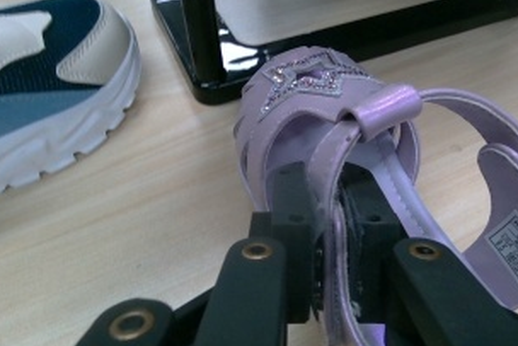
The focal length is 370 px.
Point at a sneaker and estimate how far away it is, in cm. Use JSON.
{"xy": [33, 63], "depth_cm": 16.5}
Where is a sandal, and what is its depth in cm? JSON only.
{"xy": [346, 123], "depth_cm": 9.6}
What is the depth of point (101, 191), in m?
0.181
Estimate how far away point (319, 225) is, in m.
0.088
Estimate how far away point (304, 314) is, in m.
0.077
